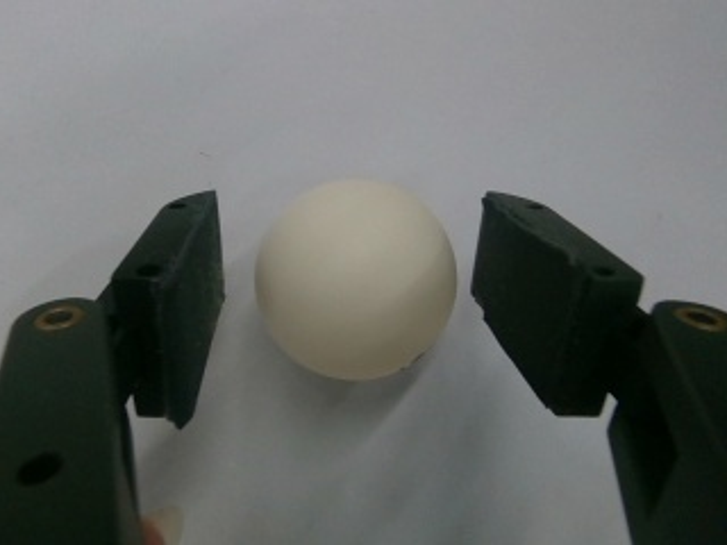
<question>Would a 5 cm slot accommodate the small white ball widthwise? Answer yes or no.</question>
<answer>Yes</answer>
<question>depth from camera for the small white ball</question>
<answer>8.4 cm</answer>
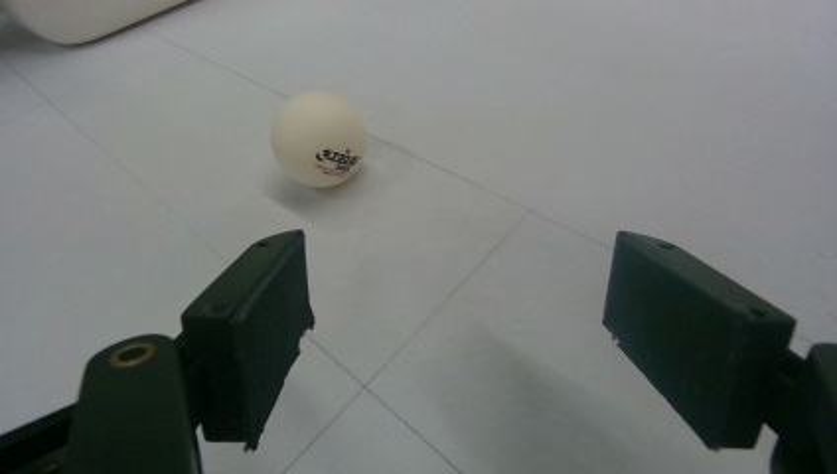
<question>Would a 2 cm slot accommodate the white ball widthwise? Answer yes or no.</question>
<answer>No</answer>
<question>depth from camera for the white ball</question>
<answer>16.7 cm</answer>
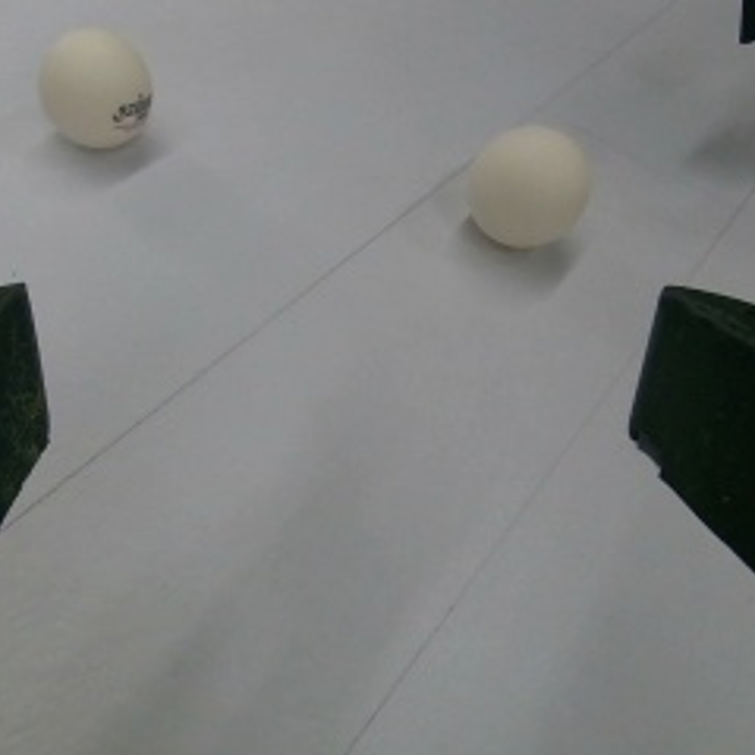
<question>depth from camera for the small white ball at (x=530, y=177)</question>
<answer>21.6 cm</answer>
